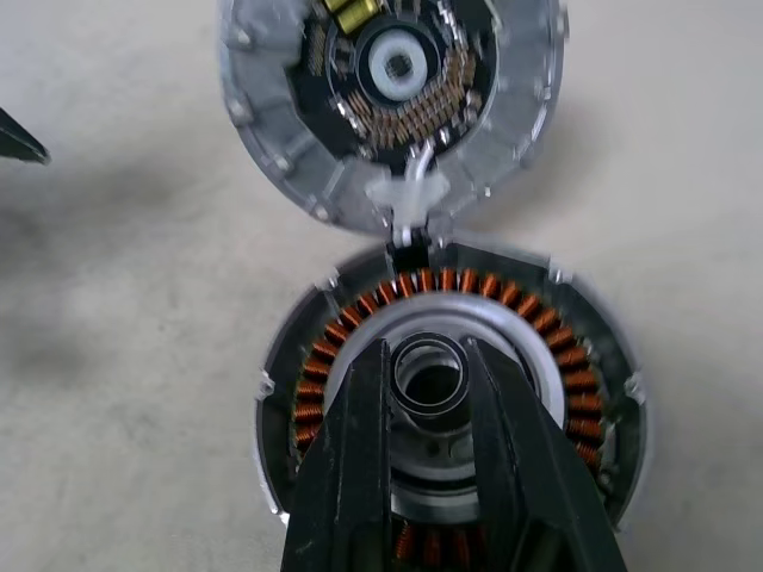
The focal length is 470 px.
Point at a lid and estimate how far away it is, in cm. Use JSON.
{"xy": [388, 113], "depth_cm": 12.2}
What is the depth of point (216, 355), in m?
0.141
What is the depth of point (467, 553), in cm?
8.3
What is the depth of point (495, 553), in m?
0.065
